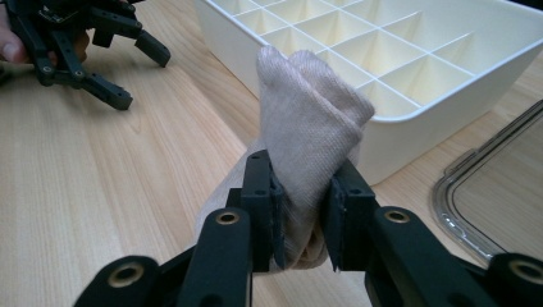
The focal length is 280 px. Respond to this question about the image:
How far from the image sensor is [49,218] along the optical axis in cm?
20.8

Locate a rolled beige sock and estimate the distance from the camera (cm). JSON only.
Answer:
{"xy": [307, 160], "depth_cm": 8.0}

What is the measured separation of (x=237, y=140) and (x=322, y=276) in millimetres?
133

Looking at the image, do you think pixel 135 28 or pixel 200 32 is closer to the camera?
pixel 135 28

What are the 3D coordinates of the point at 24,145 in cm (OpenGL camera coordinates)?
(-23.2, 0.8, -26.1)

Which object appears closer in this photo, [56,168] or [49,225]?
[49,225]

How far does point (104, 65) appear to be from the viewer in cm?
34.6

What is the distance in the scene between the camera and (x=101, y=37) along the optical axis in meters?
0.307

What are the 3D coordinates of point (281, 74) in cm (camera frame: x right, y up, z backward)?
(0.3, 2.2, -7.9)

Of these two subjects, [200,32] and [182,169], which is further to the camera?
[200,32]

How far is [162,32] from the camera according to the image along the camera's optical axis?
396 mm

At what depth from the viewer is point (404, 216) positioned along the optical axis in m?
0.067

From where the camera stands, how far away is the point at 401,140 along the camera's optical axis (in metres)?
0.170

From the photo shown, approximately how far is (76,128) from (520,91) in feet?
1.442

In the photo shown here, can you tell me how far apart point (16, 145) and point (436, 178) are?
372 mm

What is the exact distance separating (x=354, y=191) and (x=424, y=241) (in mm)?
20

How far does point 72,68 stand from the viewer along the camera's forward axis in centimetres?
24.7

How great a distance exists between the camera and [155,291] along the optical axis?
2.10 inches
